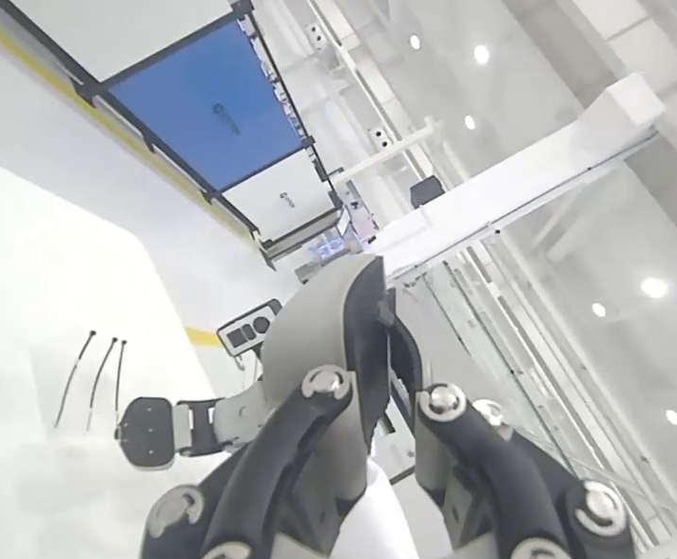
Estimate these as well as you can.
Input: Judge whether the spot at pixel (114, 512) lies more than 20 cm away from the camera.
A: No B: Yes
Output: B: Yes
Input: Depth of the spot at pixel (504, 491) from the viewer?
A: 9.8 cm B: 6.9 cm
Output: B: 6.9 cm
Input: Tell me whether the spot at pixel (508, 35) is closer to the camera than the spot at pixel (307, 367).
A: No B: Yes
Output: A: No
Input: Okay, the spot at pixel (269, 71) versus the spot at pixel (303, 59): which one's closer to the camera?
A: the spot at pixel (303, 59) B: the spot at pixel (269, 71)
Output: B: the spot at pixel (269, 71)
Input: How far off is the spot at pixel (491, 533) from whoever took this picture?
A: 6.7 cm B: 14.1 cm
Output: A: 6.7 cm
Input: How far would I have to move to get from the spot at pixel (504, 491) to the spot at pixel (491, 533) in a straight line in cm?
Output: 0.7 cm.
